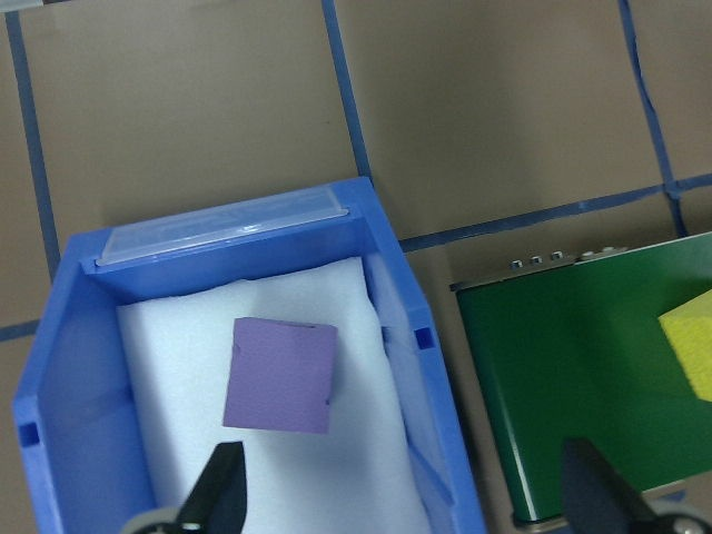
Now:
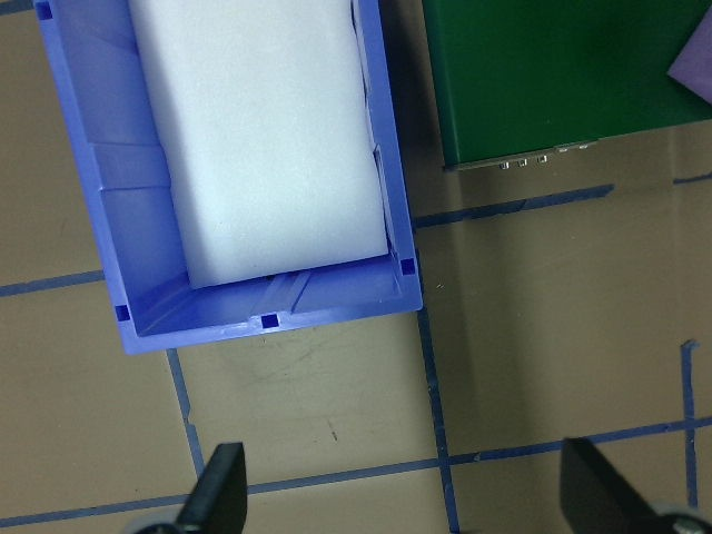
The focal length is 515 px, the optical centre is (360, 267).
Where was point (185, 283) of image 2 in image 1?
out of view
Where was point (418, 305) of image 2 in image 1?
out of view
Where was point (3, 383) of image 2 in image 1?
out of view
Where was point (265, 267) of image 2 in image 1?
out of view
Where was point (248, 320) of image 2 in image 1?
out of view
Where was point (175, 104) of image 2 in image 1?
[175, 458]
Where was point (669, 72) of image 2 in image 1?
out of view
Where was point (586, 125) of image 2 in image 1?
[670, 464]
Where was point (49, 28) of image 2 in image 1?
[33, 455]
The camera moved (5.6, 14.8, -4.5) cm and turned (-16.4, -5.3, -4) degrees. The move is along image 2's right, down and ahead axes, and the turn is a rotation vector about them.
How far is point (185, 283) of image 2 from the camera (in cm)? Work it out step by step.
Same point in image 1: out of view, so can't triangulate
Depth ~ 42.9 cm
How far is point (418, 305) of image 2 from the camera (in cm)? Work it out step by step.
Same point in image 1: out of view, so can't triangulate
Depth ~ 33.2 cm
